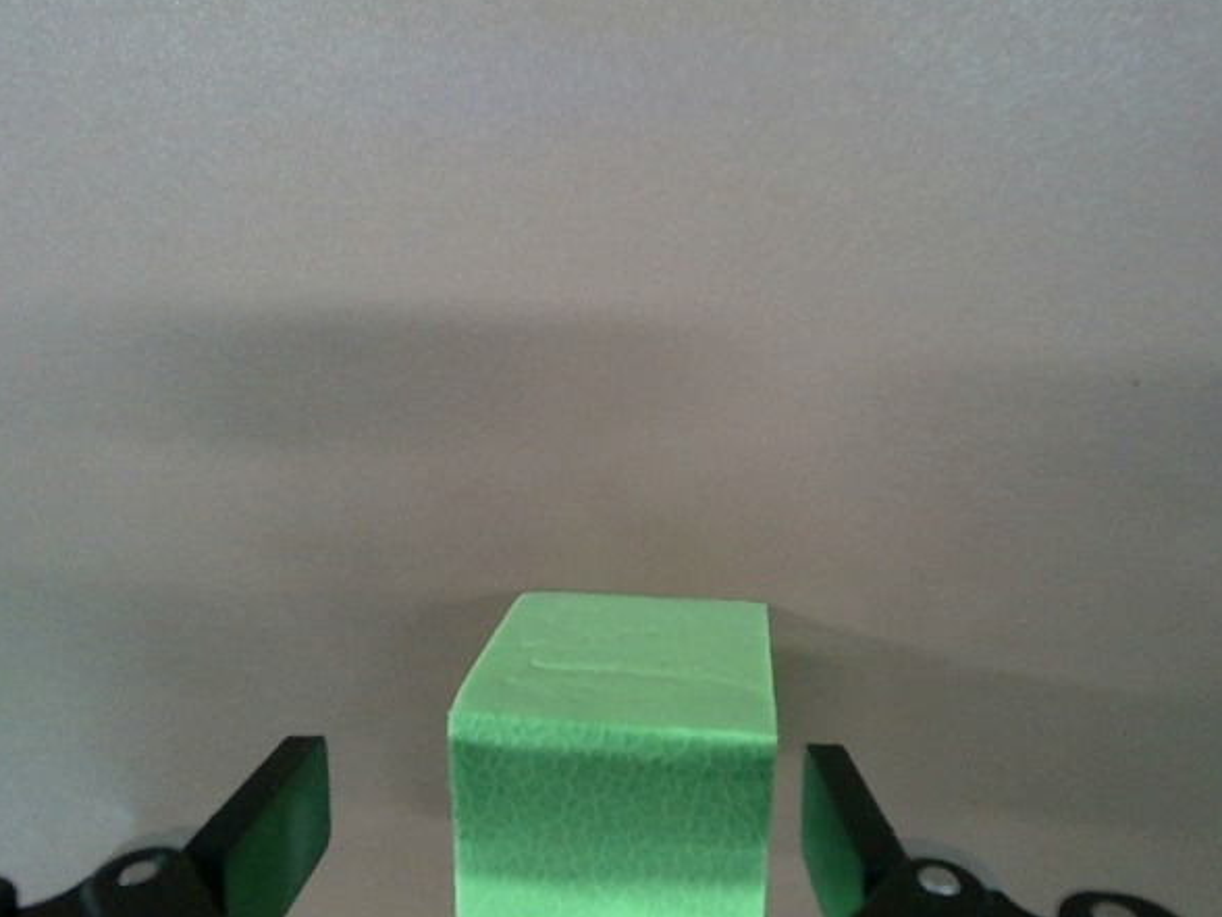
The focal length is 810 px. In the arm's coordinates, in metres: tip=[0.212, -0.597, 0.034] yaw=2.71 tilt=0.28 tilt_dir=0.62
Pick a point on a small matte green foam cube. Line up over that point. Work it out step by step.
Small matte green foam cube: at (616, 778)
Where the gripper would land: (566, 783)
Offset right in the image ≈ 0.013 m
Offset up in the image ≈ 0.017 m
Image right, in the arm's axes = (cos(yaw), sin(yaw)) = (cos(2.71), sin(2.71)) = (-0.908, 0.418)
Image up, in the arm's axes = (-sin(yaw), cos(yaw)) = (-0.418, -0.908)
Move = offset right * image right + offset up * image up = 0.013 * (-0.908, 0.418) + 0.017 * (-0.418, -0.908) = (-0.019, -0.010) m
New position = tip + move = (0.212, -0.597) + (-0.019, -0.010) = (0.193, -0.607) m
Length of the move = sqrt((-0.019)^2 + (-0.010)^2) = 0.021 m
Lined up before the move (within 0.02 m)? 0.021 >= 0.02, so no
